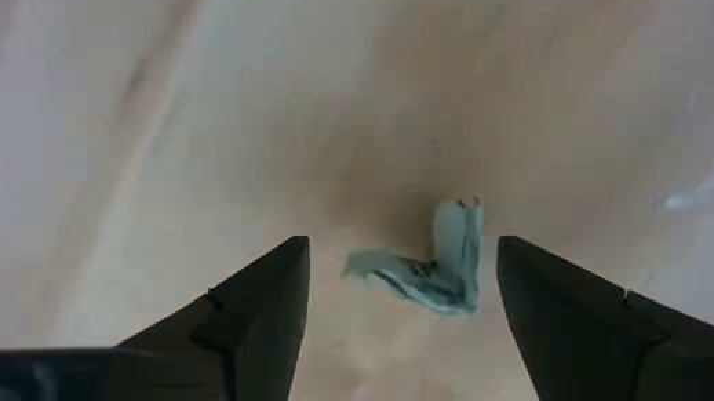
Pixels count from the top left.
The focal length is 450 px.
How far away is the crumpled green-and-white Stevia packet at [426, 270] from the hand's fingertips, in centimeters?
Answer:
Estimated at 0.4 cm.
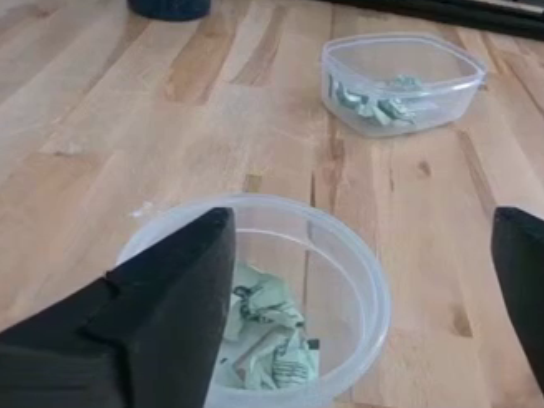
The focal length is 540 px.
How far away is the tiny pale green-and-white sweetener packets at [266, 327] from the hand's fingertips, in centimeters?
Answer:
Estimated at 14.5 cm.
